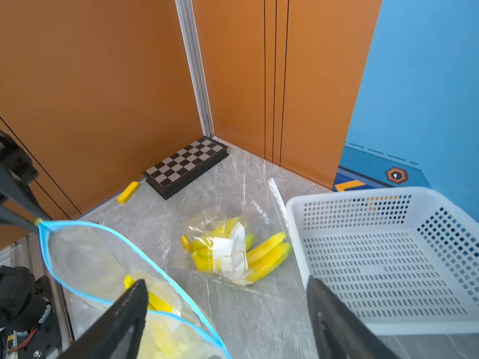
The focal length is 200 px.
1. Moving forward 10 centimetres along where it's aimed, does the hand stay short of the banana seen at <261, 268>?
yes
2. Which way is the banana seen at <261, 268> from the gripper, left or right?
right
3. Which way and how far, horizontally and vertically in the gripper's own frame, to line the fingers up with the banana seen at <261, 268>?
7.2 centimetres right and 28.9 centimetres down
